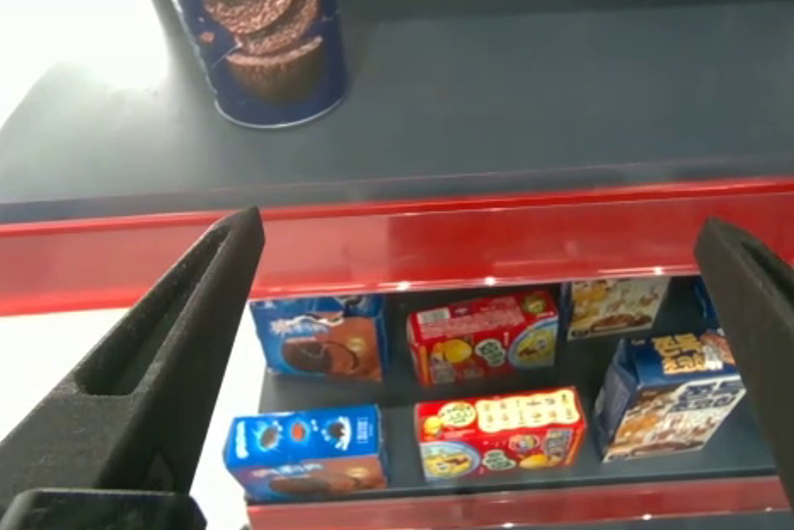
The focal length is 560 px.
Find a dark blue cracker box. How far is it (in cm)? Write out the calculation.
Location: (304, 454)
Edges: (226, 462), (382, 448)
Size in the image = sqrt((382 - 226)^2 + (462 - 448)^2) = 157 px
Physical size ≈ 13.3 cm
Distance = focal length * physical size / size in the image = 560 * 13.3 / 157 = 47.4 cm
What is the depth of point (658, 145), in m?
0.238
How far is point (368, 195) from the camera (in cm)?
22.6
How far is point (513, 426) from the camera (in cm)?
47.9
